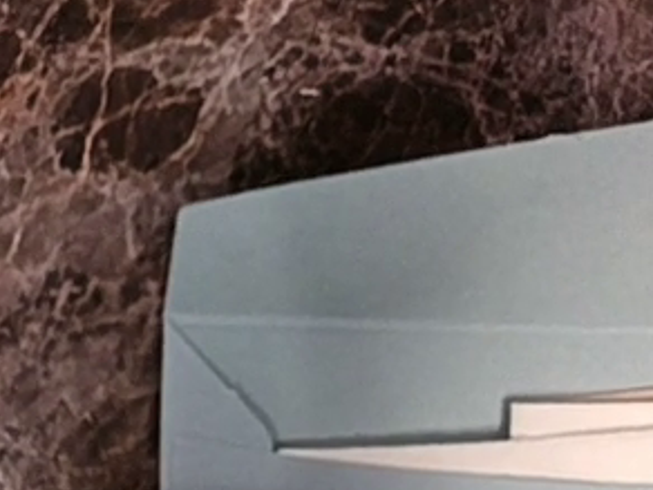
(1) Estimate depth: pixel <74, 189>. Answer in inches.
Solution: 3.8 inches
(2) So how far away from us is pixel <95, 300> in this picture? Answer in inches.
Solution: 3.8 inches
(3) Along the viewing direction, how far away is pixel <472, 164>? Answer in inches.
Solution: 4.2 inches
